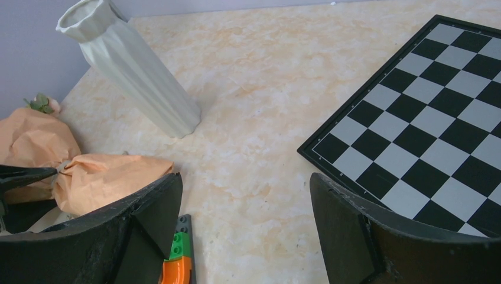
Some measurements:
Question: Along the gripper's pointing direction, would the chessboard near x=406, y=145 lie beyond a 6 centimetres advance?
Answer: yes

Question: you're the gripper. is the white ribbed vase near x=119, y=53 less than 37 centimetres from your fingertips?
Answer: yes

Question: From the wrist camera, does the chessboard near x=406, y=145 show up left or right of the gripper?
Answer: right

